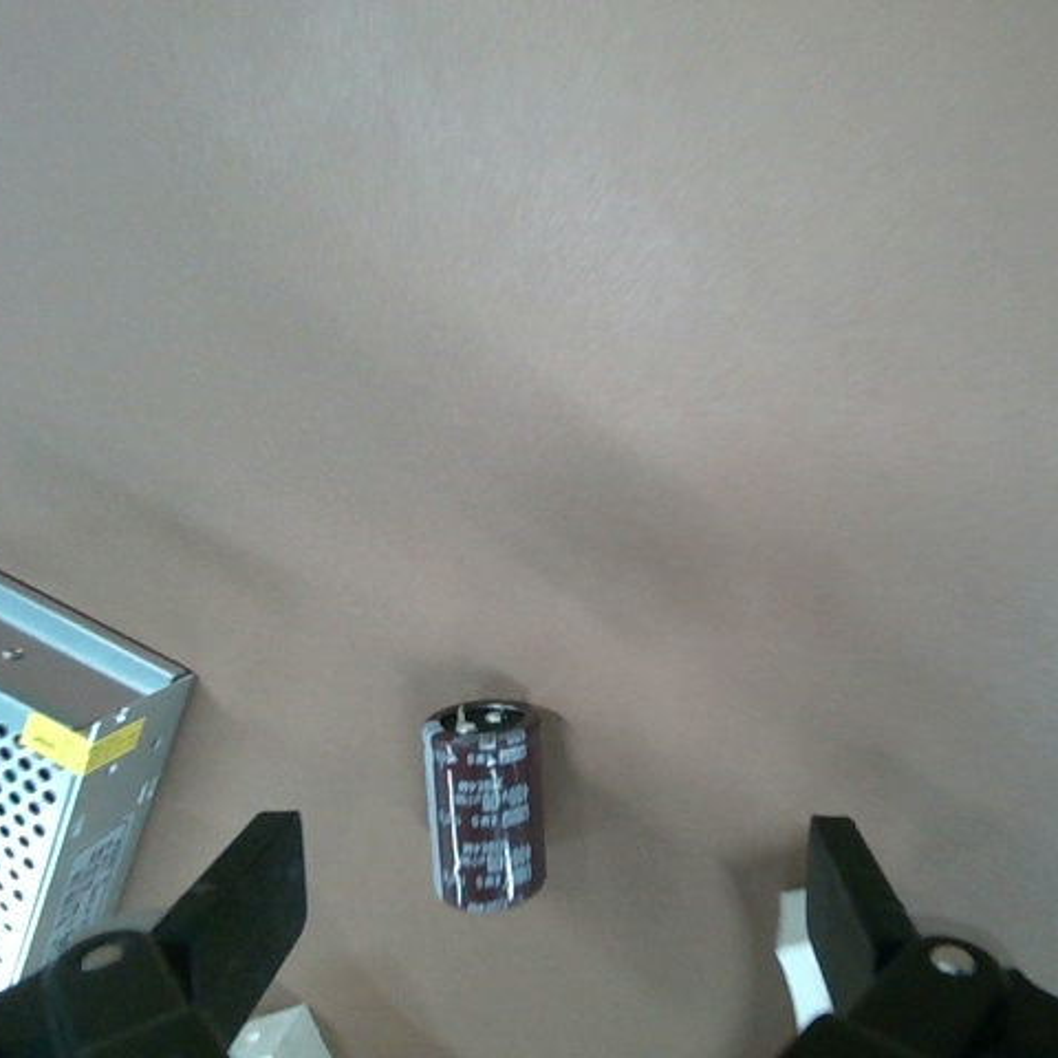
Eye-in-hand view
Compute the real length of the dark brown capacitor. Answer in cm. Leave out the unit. 5.3
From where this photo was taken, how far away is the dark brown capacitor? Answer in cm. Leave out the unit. 21.4
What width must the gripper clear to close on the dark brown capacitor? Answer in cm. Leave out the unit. 2.8
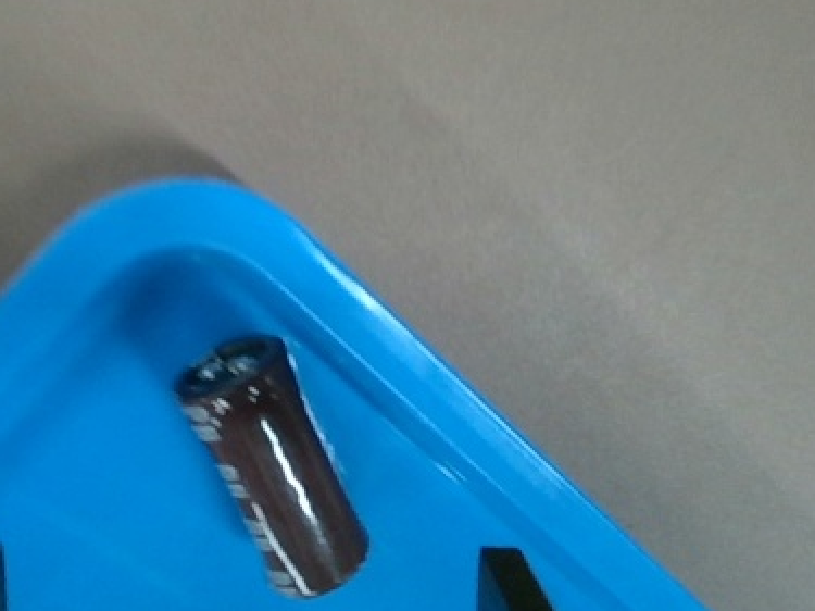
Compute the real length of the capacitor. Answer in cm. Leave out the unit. 6.9
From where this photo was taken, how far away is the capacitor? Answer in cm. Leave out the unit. 20.1
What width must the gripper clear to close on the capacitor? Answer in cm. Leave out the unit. 2.5
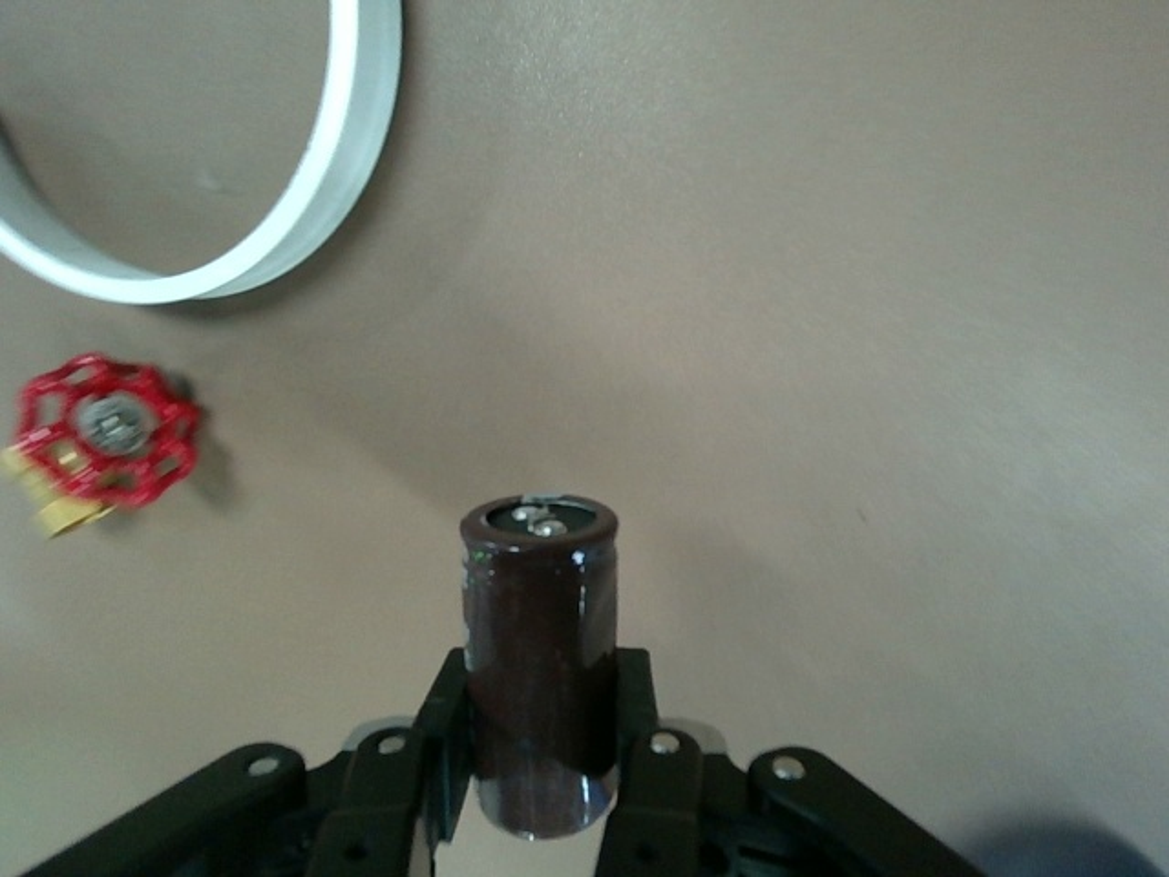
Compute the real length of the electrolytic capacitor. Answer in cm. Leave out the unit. 6.5
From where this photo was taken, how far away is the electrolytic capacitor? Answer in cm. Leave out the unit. 12.6
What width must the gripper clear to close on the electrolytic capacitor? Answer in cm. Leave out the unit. 2.9
